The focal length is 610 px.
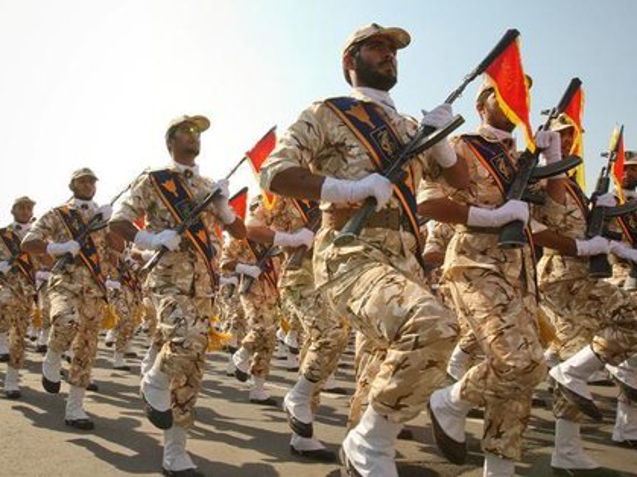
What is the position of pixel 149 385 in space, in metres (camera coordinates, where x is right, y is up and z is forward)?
(-1.35, -1.17, 4.86)

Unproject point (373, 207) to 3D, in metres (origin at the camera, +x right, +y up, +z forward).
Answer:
(0.28, 0.16, 3.18)

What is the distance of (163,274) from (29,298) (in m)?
5.54

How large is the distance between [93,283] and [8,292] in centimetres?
281

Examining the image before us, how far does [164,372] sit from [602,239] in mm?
3720

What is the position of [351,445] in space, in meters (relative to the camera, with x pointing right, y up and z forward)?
(0.16, -0.98, 2.87)

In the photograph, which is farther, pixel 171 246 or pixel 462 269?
pixel 171 246

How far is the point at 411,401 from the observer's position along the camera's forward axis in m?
2.76

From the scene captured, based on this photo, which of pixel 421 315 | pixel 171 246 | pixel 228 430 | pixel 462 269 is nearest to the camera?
pixel 421 315

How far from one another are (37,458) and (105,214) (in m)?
3.27

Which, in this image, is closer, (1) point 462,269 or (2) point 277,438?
(1) point 462,269

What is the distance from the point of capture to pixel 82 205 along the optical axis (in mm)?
7988

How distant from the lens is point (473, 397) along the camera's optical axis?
3.93 metres

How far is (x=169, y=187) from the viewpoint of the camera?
18.6 feet

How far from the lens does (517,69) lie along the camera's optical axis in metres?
4.39

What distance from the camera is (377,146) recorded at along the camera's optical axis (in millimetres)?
3533

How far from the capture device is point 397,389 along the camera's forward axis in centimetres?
275

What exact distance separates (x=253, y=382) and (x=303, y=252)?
2.63 meters

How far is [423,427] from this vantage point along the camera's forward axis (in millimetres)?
6336

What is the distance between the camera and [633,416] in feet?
18.5

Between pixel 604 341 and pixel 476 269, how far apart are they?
4.99 feet

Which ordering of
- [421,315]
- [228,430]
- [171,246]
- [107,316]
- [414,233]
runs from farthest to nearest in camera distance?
[107,316], [228,430], [171,246], [414,233], [421,315]

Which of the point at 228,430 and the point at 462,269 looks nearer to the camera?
the point at 462,269
